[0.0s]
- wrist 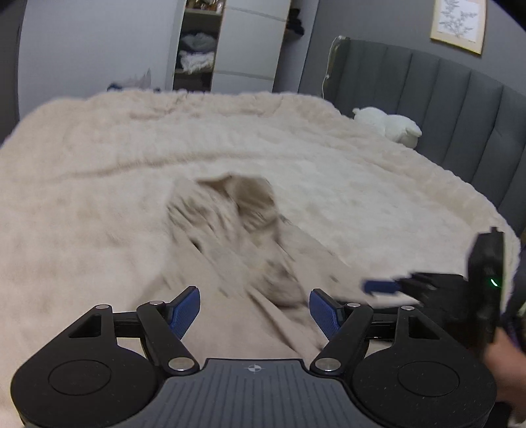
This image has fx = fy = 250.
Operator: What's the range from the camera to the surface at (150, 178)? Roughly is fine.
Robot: 19 inches
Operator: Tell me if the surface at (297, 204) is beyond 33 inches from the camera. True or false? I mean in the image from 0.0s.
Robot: false
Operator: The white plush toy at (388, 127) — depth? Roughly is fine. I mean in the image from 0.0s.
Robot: 41 inches
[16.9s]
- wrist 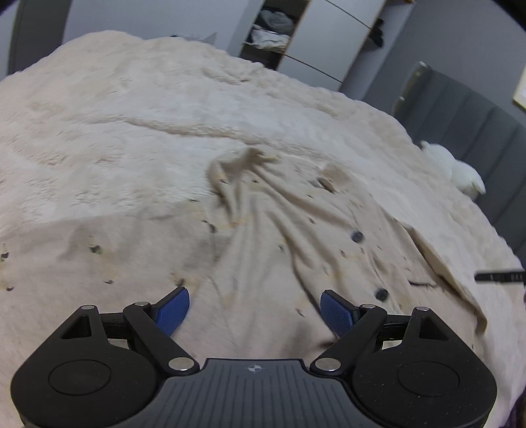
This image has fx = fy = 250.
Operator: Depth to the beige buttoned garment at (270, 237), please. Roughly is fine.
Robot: 10 inches
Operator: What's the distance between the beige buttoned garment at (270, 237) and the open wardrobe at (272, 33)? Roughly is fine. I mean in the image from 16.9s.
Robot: 76 inches
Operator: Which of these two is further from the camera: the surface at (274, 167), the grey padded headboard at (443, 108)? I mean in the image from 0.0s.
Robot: the grey padded headboard at (443, 108)
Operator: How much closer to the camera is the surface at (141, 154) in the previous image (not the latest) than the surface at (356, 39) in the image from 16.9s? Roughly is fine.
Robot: 33 inches
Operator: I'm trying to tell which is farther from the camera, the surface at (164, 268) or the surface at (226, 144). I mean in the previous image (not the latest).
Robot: the surface at (226, 144)
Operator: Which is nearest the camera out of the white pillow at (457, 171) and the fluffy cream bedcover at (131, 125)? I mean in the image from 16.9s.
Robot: the fluffy cream bedcover
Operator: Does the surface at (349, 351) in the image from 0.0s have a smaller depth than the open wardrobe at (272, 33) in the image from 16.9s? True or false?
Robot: true
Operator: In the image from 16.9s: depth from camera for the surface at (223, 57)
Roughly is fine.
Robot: 32 inches
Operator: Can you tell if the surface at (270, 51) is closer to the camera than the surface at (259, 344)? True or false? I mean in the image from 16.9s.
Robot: false
